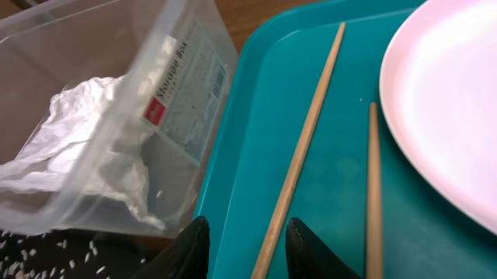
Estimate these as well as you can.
How far is the white tissue @ x=32, y=174 laterally from where the fingertips are? Answer: The lateral move that lines the hand up with the white tissue @ x=32, y=174 is 139 mm left.
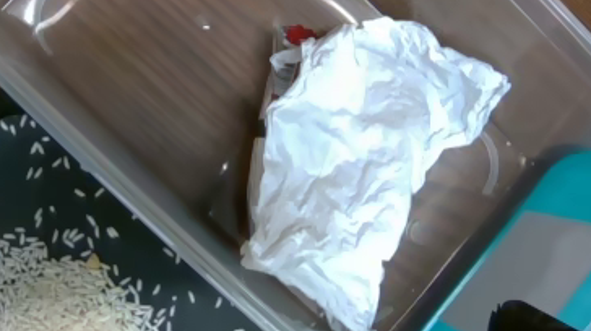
How far is the white tissue @ x=392, y=99 laterally from where the fingertips are? Answer: The lateral move that lines the hand up with the white tissue @ x=392, y=99 is 80 mm right.
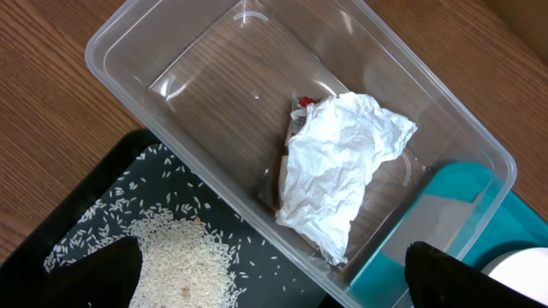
How far is the white tissue @ x=353, y=136 laterally from where the fingertips are? Answer: The lateral move that lines the hand up with the white tissue @ x=353, y=136 is 78 mm right.
